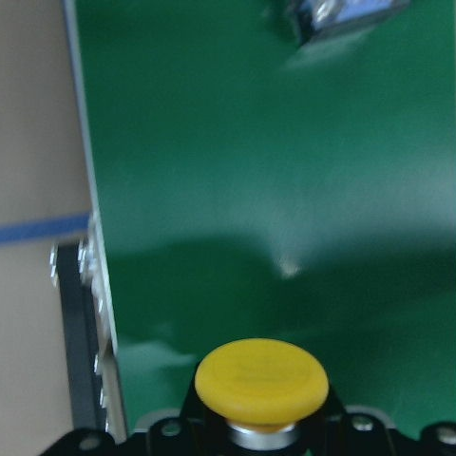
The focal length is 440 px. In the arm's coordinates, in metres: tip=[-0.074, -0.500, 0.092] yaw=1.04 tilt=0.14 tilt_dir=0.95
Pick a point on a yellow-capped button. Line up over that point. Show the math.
Yellow-capped button: pixel (261, 381)
Going straight down, the gripper lands at: (255, 387)
Offset right in the image: about -0.003 m
Offset up in the image: about 0.012 m
Image right, in the arm's axes = (cos(yaw), sin(yaw)) = (cos(1.04), sin(1.04)) = (0.506, 0.862)
Image up, in the arm's axes = (-sin(yaw), cos(yaw)) = (-0.862, 0.506)
Move = offset right * image right + offset up * image up = -0.003 * (0.506, 0.862) + 0.012 * (-0.862, 0.506) = (-0.012, 0.003) m
Target = tip + move = (-0.074, -0.500) + (-0.012, 0.003) = (-0.086, -0.497) m
Length of the move = sqrt((-0.012)^2 + 0.003^2) = 0.012 m
Lined up before moving (within 0.02 m)? 0.012 < 0.02, so yes
